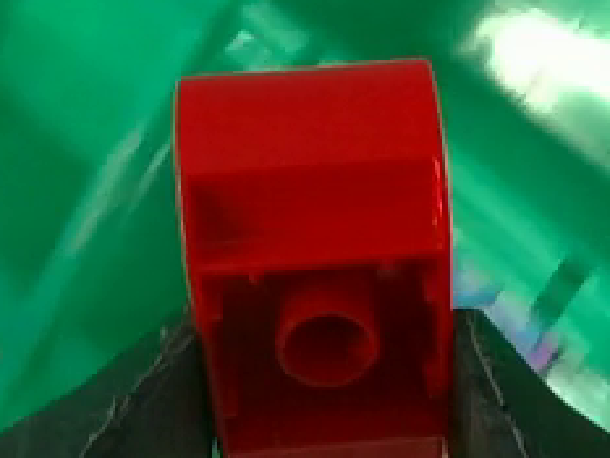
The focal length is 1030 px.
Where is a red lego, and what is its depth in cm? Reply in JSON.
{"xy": [315, 226], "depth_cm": 12.6}
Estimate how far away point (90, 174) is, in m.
0.40
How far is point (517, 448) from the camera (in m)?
0.09
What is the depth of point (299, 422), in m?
0.14
